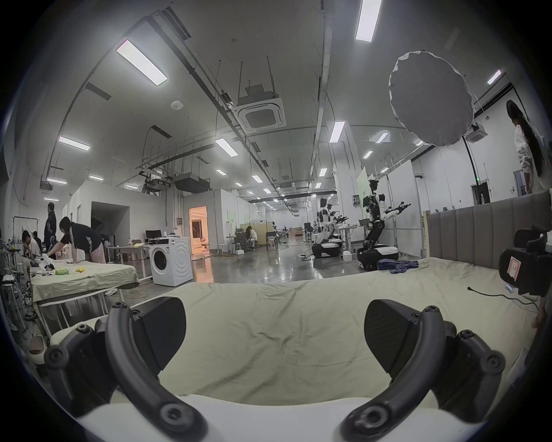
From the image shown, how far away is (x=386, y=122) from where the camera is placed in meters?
5.539

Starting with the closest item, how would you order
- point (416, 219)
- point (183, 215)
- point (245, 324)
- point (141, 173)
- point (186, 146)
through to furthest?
point (245, 324) → point (416, 219) → point (141, 173) → point (186, 146) → point (183, 215)

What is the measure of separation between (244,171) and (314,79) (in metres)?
5.761

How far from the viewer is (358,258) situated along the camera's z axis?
2584 mm

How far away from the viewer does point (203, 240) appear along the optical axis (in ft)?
24.428

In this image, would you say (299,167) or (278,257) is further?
(299,167)

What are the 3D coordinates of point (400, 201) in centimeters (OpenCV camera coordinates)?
(257.2, -41.7, 272.2)

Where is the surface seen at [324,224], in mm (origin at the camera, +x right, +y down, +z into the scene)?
(1301, 75, 4238)

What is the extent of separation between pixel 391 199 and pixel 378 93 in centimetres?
433.1

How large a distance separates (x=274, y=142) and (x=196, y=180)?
4098mm

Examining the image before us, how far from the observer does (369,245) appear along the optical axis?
2.532 m

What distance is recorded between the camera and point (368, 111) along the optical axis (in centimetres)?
506.9

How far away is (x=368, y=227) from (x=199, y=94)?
5.970 m

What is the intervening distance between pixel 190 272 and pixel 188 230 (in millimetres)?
5379

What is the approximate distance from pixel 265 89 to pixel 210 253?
23.194 ft

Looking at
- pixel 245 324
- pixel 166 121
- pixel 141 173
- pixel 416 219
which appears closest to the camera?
pixel 245 324

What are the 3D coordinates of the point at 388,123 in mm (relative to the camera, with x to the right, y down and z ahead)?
(5317, -4666, 5605)

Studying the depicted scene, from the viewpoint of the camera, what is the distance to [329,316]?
0.544 metres

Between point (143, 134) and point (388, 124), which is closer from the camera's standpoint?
point (143, 134)

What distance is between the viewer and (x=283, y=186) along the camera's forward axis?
856.3 cm

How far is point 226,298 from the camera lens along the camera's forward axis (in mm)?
826

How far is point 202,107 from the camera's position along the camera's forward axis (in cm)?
444.7

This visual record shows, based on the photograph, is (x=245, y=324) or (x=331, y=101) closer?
(x=245, y=324)
